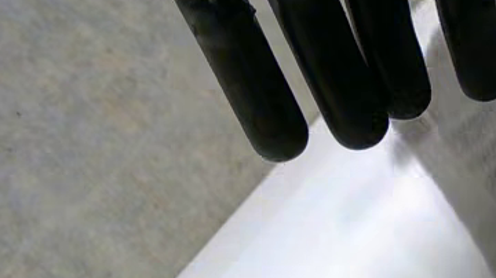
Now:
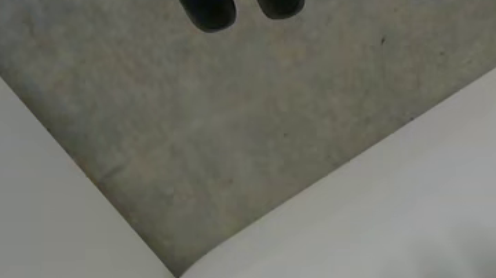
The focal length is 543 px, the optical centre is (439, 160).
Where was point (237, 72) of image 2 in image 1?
[78, 155]
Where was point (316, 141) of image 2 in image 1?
[192, 202]
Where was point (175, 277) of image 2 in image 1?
out of view
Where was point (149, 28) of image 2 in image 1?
out of view
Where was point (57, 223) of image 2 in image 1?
out of view
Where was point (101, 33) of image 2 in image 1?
out of view
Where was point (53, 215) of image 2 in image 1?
out of view
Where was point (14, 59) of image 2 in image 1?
out of view
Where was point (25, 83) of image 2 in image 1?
out of view
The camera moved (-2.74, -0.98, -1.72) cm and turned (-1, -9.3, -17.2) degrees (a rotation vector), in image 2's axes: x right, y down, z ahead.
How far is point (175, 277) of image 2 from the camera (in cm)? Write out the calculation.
Match in image 1: out of view, so can't triangulate
Depth ≈ 64.9 cm
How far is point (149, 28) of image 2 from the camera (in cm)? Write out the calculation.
Match in image 1: out of view, so can't triangulate
Depth ≈ 58.1 cm
